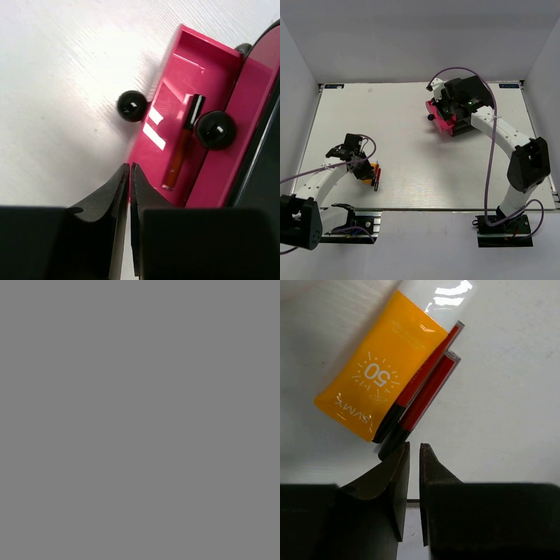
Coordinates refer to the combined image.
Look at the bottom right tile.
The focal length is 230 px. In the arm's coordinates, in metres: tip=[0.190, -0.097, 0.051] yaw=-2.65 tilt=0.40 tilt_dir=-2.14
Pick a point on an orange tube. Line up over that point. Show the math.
Orange tube: pixel (381, 379)
Where the gripper would land: (401, 419)
Error right in the picture ≈ -0.013 m
Error up in the picture ≈ 0.042 m
Picture right, in the arm's axes = (cos(yaw), sin(yaw)) = (cos(-2.65), sin(-2.65)) = (-0.882, -0.472)
Picture up, in the arm's axes = (-sin(yaw), cos(yaw)) = (0.472, -0.882)
Move = error right × picture right + error up × picture up = -0.013 × (-0.882, -0.472) + 0.042 × (0.472, -0.882) = (0.031, -0.031) m
Target = tip + move = (0.190, -0.097) + (0.031, -0.031) = (0.221, -0.128) m
Length of the move = √(0.031² + (-0.031)²) = 0.044 m
Lined up to begin with (within 0.02 m)? 0.044 ≥ 0.02, so no
